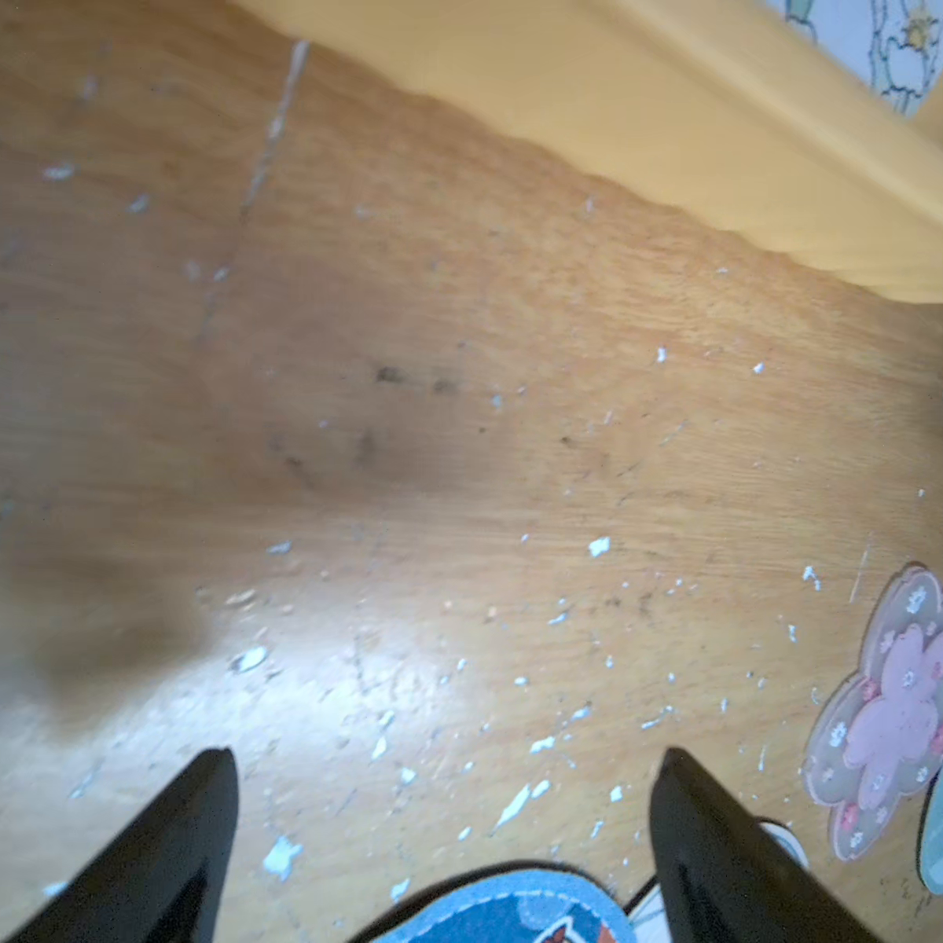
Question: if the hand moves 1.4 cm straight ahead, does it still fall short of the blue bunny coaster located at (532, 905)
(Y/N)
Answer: Y

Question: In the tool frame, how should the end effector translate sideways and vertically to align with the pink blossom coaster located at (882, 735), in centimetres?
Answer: right 24.3 cm; down 15.3 cm

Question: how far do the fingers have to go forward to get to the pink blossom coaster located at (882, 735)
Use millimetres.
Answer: 126 mm

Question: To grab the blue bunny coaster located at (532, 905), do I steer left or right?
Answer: right

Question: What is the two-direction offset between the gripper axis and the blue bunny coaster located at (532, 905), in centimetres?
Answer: right 3.7 cm; down 11.3 cm

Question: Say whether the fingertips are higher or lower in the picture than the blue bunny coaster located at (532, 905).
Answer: higher

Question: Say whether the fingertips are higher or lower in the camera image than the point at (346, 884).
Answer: higher

